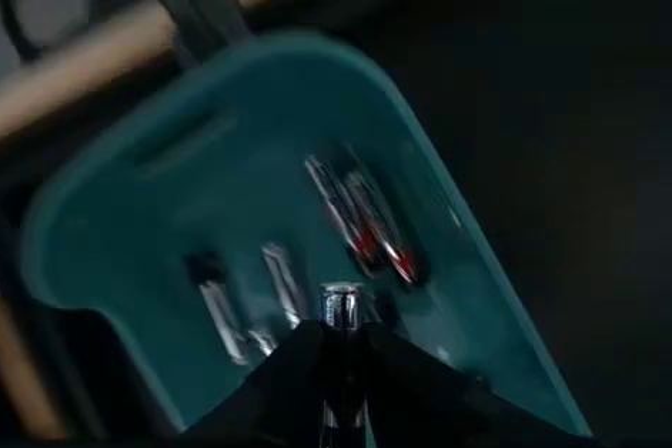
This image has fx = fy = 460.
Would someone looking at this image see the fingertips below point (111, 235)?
yep

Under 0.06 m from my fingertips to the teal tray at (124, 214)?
nope

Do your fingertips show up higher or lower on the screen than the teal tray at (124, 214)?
lower

